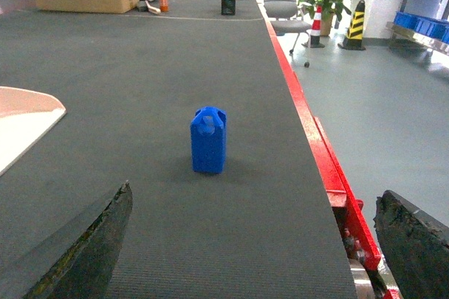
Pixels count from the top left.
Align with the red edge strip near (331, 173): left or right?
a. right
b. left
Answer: a
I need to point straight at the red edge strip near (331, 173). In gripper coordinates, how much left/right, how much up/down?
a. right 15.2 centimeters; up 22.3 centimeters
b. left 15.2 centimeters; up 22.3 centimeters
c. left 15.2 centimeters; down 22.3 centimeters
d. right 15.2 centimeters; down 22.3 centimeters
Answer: d
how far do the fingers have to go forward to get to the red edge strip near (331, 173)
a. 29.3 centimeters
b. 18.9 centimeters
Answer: a
